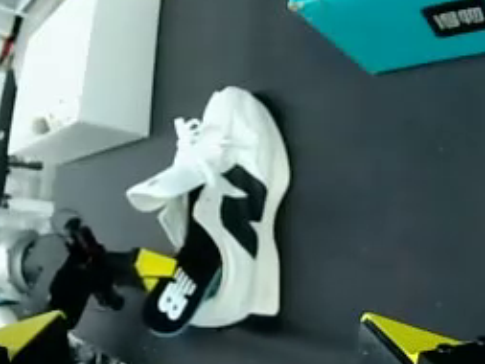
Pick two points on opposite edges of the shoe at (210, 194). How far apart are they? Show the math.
True span: about 23.8 cm
Endpoints: (201, 121), (227, 324)
Apparent span = sqrt((227 - 201)^2 + (324 - 121)^2) = 205 px
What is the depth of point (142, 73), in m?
0.70
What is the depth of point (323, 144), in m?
0.45
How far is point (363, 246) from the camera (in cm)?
39.5
